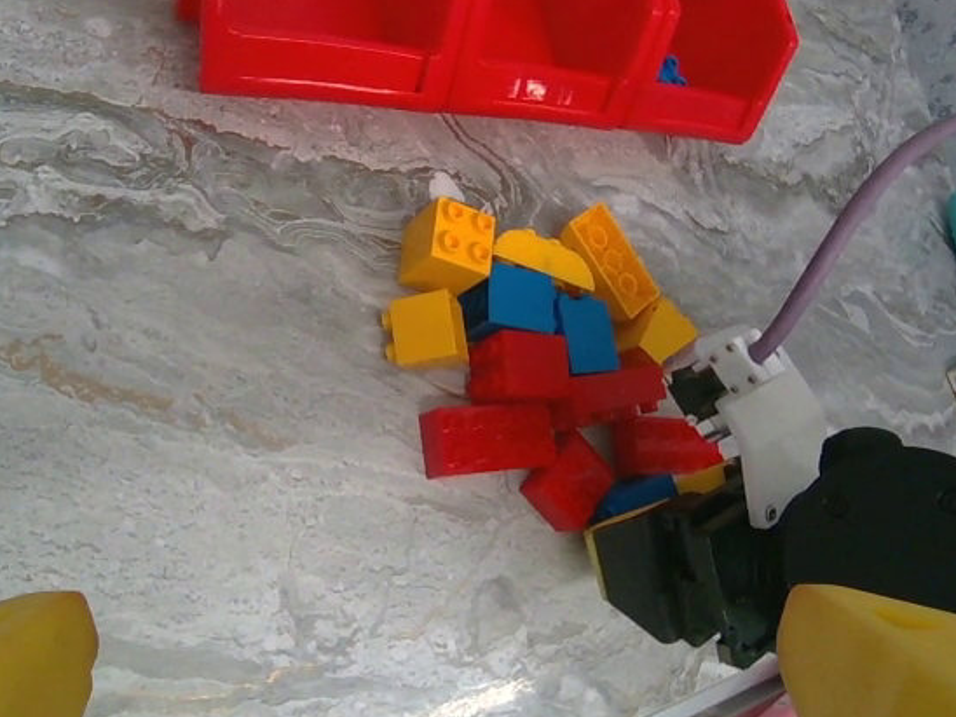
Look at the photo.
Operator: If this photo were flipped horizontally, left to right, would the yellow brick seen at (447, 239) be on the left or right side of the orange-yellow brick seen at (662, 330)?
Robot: Right
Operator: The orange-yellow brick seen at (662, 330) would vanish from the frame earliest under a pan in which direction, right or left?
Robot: Left
